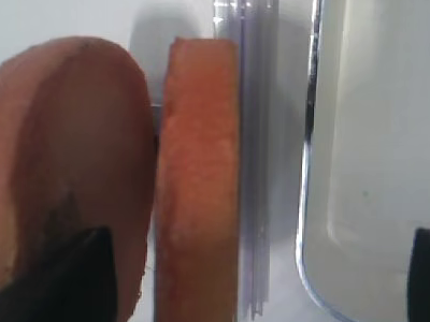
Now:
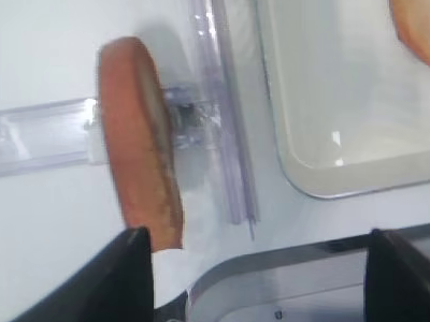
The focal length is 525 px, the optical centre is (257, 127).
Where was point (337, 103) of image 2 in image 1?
[417, 183]
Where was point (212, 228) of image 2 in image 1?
hidden
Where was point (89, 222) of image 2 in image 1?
hidden
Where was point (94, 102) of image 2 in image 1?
hidden
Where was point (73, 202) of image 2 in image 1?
hidden
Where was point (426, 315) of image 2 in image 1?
on the gripper
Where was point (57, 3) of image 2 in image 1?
out of view
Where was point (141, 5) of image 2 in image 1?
out of view
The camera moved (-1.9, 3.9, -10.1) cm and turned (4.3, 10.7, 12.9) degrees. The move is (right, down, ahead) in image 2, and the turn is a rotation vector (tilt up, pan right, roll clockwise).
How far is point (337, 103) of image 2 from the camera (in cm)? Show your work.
Match in image 1: (417, 183)
Lens distortion: small
With the camera's turn undone = (417, 183) rotated by (-4.3, -10.7, -12.9) degrees = (329, 195)
Parallax in y = 195 - 103 = 92 px
Pixels from centre = 195 - 127 = 68 px
Depth = (focal length · move down - pixels from centre · move ahead) / parallax = (525 · 3.9 - 68 · (-10.1)) / 92 = (2047.5 - (-686.8)) / 92 = 2734.3 / 92 = 29.7 cm
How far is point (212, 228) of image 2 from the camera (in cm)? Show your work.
Match in image 1: hidden, so can't triangulate
Estimated depth ≈ 30.6 cm
